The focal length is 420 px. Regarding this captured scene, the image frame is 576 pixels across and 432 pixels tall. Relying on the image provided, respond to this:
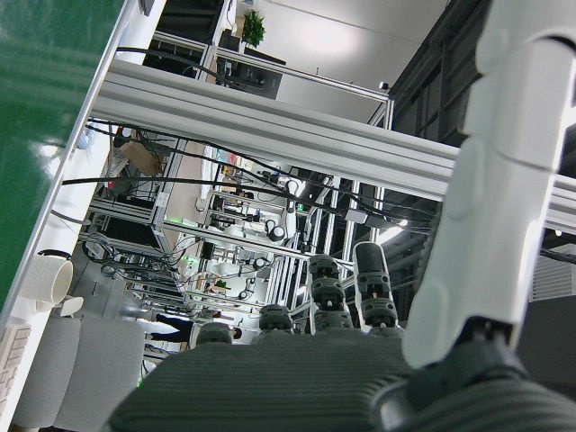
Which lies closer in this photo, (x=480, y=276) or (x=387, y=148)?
(x=480, y=276)

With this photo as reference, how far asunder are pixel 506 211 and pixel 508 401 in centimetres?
4.1

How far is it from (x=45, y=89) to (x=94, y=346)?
166.7cm

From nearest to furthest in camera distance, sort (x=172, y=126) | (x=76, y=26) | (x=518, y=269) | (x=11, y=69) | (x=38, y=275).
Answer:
(x=518, y=269)
(x=11, y=69)
(x=76, y=26)
(x=172, y=126)
(x=38, y=275)

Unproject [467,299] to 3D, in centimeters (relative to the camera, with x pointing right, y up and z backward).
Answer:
(3.9, -1.7, -9.1)

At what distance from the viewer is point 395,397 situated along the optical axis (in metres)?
0.10

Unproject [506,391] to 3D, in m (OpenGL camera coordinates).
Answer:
(0.046, -0.037, -0.088)

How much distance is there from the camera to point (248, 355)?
11.2 cm

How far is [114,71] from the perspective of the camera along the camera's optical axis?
433mm

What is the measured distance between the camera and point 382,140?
0.47 metres

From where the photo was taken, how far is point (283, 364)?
0.356 ft

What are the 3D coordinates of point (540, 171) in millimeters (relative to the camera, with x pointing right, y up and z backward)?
(56, 11, -93)

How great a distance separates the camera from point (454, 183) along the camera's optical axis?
0.336ft

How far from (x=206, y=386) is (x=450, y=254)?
0.214ft

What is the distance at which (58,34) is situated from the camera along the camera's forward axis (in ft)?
0.80

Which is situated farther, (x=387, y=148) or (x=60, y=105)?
(x=387, y=148)

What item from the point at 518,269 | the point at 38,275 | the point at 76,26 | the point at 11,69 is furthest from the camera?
the point at 38,275

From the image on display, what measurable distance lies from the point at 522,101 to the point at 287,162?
0.38 meters

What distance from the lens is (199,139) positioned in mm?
446

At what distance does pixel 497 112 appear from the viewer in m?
0.10

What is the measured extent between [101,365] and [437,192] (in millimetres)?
1623

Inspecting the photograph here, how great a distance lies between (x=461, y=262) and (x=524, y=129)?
33 mm
